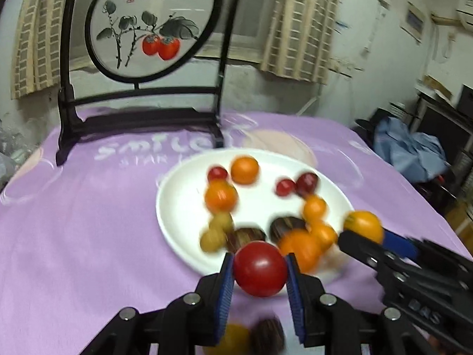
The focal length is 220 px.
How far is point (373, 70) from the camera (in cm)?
105.4
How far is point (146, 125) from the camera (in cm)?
38.7
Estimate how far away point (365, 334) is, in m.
0.063
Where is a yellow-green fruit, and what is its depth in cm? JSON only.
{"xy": [232, 347], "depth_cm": 13.3}
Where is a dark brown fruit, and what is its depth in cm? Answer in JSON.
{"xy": [267, 342], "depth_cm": 13.9}
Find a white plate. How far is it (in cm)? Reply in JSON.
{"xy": [183, 217], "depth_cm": 25.1}
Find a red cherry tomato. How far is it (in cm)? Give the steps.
Location: (259, 266)
Endpoints: (238, 284), (281, 255)
Size in the image = sqrt((281 - 238)^2 + (284 - 255)^2) = 52 px
True size: about 2.7 cm
Distance from the camera = focal length * true size / size in the image = 220 * 2.7 / 52 = 11.4 cm
